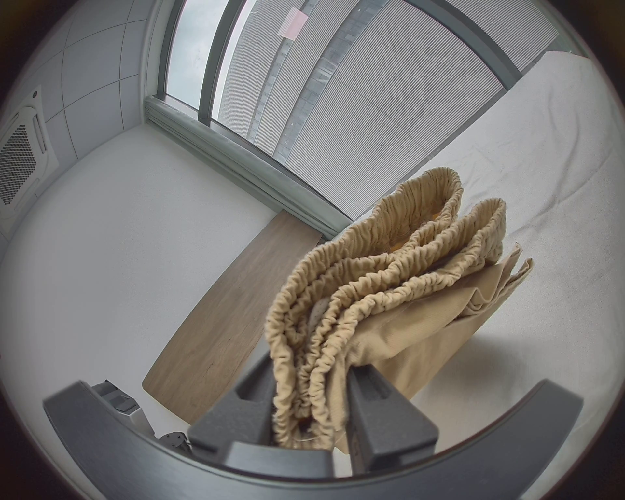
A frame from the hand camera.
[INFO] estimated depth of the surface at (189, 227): 98.5 cm
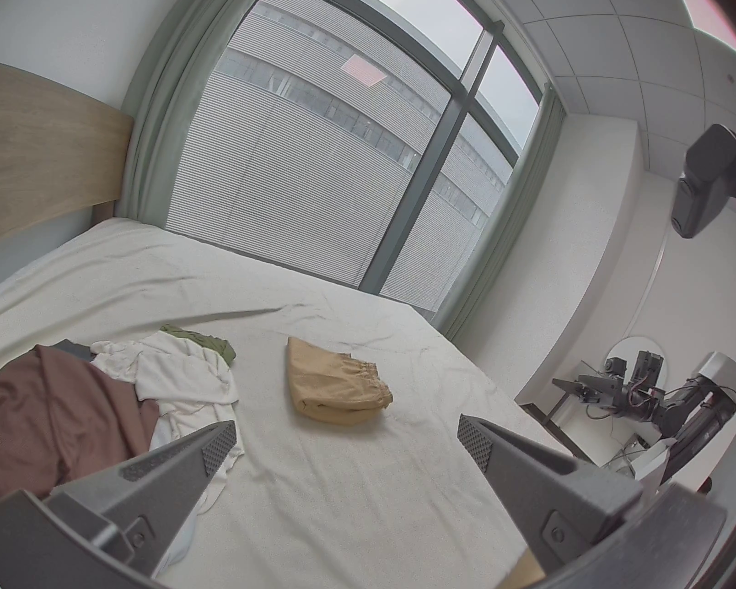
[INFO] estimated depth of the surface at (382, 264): 163.2 cm
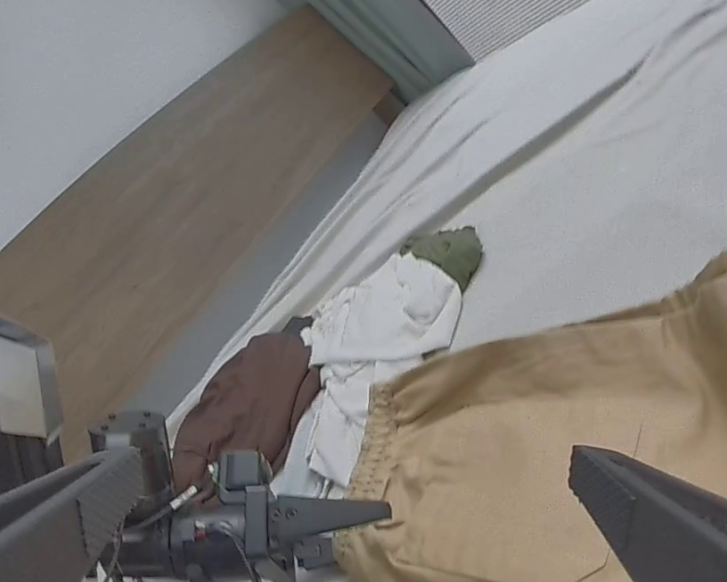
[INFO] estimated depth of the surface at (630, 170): 40.9 cm
